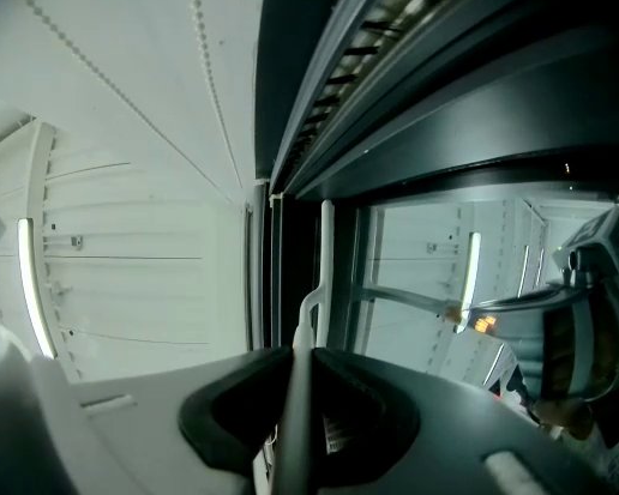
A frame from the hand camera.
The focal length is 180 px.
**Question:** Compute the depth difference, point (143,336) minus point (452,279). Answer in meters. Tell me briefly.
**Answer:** Just about -0.82 metres.

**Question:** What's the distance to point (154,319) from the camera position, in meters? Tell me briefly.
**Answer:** 1.20 metres from the camera.

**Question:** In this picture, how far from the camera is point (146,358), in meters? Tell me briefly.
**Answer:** Looks like 1.18 metres.

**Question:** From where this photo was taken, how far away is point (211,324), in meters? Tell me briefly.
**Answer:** 1.34 metres, roughly.

